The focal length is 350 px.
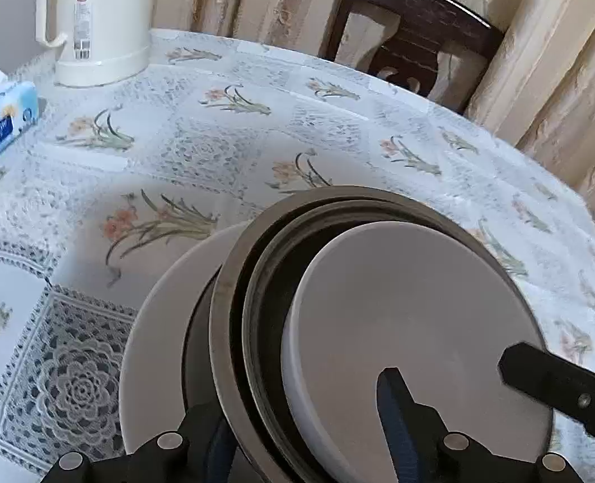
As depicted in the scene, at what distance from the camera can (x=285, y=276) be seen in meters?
0.122

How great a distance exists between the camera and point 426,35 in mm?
638

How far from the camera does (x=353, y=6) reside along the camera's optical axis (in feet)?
2.142

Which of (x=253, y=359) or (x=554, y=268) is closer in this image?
(x=253, y=359)

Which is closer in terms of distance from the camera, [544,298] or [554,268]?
[544,298]

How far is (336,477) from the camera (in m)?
0.079

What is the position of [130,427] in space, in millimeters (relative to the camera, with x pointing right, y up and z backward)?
(-64, -68, -105)

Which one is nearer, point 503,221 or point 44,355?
point 44,355

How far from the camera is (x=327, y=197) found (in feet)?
0.514

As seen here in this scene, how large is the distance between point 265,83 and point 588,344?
48.8cm

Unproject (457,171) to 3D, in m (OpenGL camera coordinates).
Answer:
(0.196, 0.091, -0.391)

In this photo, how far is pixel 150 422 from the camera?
11.1cm

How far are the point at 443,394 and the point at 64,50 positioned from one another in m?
0.463

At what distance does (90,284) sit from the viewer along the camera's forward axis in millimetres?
175

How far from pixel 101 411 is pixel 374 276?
0.144 m

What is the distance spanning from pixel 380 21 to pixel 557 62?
1.336 feet

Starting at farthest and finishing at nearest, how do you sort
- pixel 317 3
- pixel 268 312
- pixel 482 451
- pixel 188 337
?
pixel 317 3, pixel 188 337, pixel 268 312, pixel 482 451

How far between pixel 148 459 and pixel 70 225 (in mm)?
189

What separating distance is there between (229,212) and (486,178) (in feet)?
1.172

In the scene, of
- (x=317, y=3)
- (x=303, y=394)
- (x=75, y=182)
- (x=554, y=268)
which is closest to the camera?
(x=303, y=394)

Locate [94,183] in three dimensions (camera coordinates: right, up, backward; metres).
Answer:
(-0.152, 0.048, -0.225)

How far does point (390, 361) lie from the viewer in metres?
0.140

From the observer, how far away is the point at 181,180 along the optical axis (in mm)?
249
